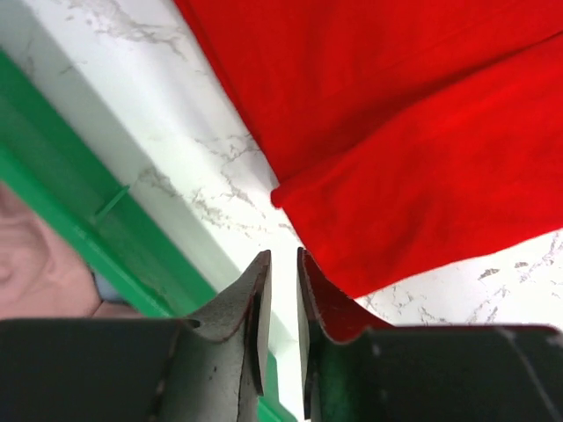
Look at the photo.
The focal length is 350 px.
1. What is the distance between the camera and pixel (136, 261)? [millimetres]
161 millimetres
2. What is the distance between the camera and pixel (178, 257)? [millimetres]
211 millimetres
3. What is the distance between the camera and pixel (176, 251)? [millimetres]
211 millimetres
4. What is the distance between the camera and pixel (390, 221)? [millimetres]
203 millimetres
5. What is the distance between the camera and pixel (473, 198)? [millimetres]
196 millimetres
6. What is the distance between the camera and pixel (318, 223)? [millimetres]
203 millimetres
